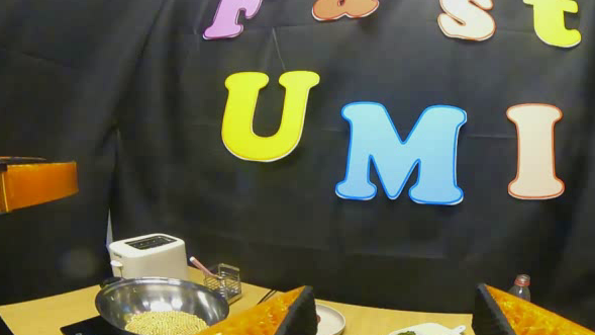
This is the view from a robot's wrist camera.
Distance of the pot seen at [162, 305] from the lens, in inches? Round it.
24 in.
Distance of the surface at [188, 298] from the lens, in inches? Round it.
25 in.
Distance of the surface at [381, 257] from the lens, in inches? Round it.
34 in.
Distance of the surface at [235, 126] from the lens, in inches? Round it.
41 in.
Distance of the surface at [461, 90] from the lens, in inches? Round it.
31 in.
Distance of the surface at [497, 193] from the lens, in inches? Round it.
29 in.
